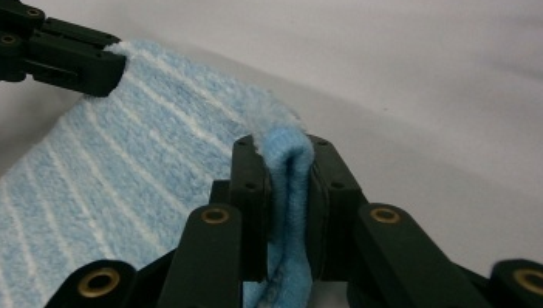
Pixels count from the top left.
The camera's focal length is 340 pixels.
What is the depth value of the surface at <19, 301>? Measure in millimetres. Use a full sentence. Measured from the camera, the surface at <19, 301> is 109mm away.
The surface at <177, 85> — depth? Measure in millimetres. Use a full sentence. The surface at <177, 85> appears at a camera distance of 158mm.
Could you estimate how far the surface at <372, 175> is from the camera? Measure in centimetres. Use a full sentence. The range from the camera to the surface at <372, 175> is 11.7cm.
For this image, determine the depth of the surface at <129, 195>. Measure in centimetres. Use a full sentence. The surface at <129, 195> appears at a camera distance of 13.7cm.
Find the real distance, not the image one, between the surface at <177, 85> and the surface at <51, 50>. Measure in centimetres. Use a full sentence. Taking depth into account, the surface at <177, 85> and the surface at <51, 50> are 5.9cm apart.
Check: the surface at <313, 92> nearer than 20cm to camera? Yes.
